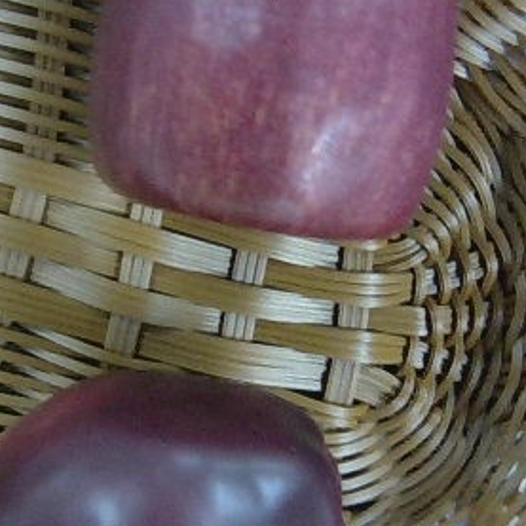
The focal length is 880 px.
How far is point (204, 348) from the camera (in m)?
0.235
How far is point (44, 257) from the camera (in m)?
0.230
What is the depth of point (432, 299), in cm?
24.1
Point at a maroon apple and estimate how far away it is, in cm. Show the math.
Position in the image: (276, 50)
Endpoints: (100, 22), (450, 78)
Apparent span = sqrt((450 - 100)^2 + (78 - 22)^2) = 354 px
Actual span ≈ 7.0 cm
Depth = focal length * actual span / apparent span = 880 * 7.0 / 354 = 17.4 cm
